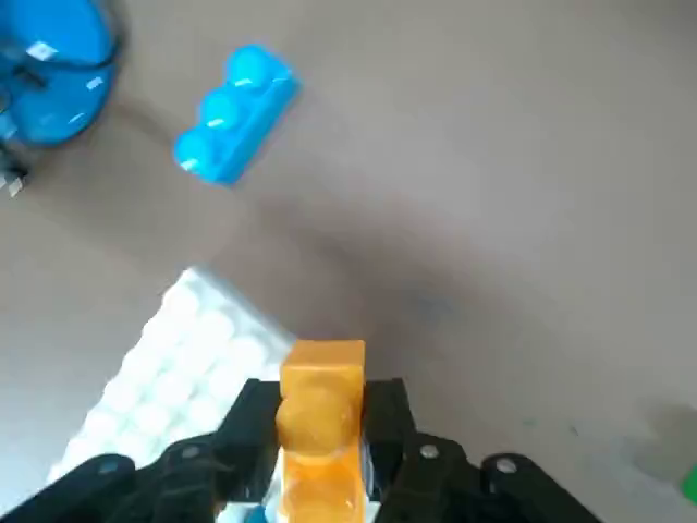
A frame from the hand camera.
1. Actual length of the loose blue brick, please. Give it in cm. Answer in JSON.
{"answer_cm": 10}
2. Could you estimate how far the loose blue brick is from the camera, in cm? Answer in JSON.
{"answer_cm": 28}
